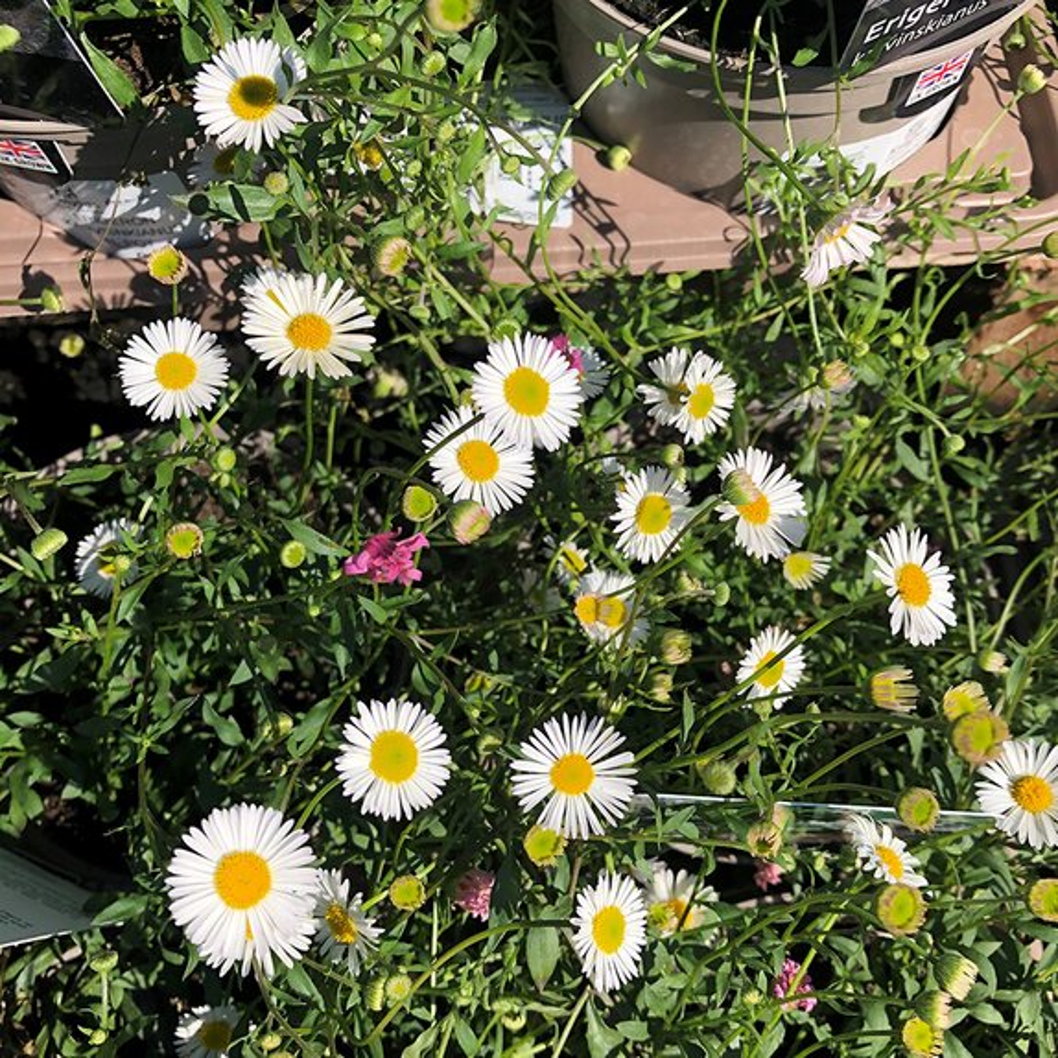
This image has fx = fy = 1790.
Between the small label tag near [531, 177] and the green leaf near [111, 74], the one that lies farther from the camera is the small label tag.
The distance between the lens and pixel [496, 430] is 47.5 centimeters.
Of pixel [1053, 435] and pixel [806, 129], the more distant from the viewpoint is pixel [1053, 435].
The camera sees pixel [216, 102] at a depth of 44.2 centimeters.
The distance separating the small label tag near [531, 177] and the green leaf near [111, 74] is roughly 14.2 centimeters.
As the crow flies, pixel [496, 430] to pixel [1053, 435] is 23.8 centimeters.
